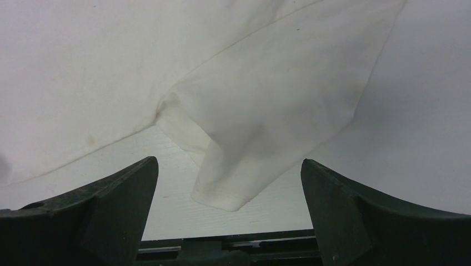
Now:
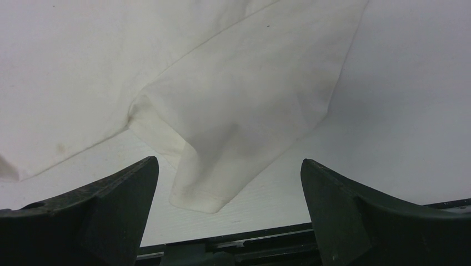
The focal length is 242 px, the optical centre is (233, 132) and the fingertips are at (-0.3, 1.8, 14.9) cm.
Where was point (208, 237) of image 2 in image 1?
[225, 235]
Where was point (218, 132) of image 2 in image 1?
[242, 131]
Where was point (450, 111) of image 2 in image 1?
out of view
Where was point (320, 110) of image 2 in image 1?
[346, 114]
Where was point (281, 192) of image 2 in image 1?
[301, 195]
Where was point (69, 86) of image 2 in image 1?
[103, 82]
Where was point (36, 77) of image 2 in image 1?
[74, 72]
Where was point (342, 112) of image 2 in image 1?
[369, 117]
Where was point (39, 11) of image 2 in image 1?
[81, 11]
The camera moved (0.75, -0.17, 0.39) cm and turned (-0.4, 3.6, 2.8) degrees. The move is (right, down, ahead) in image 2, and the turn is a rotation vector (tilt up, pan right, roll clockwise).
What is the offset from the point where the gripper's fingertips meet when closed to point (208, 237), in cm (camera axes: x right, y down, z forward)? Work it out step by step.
Match in image 1: (225, 235)
Lens distortion: small
With the camera's turn undone = (225, 235) rotated by (0.4, -3.6, -2.8) degrees = (215, 234)
Shift in x = 215 - 208 = 7 px, too small to triangulate
Depth ≈ 25.3 cm
Right of the camera = (x - centre x) × depth / focal length = (208 - 233) × 25.3 / 242 = -2.6 cm
Down from the camera = (y - centre y) × depth / focal length = (237 - 132) × 25.3 / 242 = 11.0 cm
From the fingertips = (right, down, depth) - fingertips = (-2.6, 11.0, 25.3) - (-0.3, 1.8, 14.9) = (-2.3, 9.2, 10.4) cm
Would the fingertips close on that exact spot? no
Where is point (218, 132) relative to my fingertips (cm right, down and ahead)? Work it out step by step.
Match in image 1: (242, 131)
Lens distortion: small
With the camera's turn undone = (242, 131) rotated by (0.4, -3.6, -2.8) degrees = (227, 129)
Shift in x = 227 - 218 = 9 px, too small to triangulate
Depth ≈ 21.2 cm
Right of the camera = (x - centre x) × depth / focal length = (218 - 233) × 21.2 / 242 = -1.3 cm
Down from the camera = (y - centre y) × depth / focal length = (132 - 132) × 21.2 / 242 = 0.0 cm
From the fingertips = (right, down, depth) - fingertips = (-1.3, 0.0, 21.2) - (-0.3, 1.8, 14.9) = (-1.0, -1.8, 6.3) cm
Would the fingertips close on that exact spot? no
